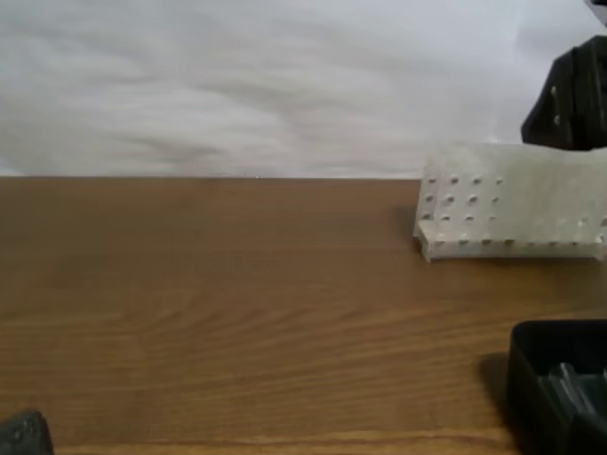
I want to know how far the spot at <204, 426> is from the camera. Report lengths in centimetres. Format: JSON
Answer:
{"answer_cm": 30.7}
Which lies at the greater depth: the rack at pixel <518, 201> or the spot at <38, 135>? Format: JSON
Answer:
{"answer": "spot at <38, 135>"}
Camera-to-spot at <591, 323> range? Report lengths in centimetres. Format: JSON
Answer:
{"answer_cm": 34.1}
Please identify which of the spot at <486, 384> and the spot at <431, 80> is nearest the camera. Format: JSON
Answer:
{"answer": "spot at <486, 384>"}
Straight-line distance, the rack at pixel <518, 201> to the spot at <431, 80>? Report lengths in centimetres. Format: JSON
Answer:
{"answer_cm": 19.7}
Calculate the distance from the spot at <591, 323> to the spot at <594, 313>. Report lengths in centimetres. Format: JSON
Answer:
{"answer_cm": 9.8}
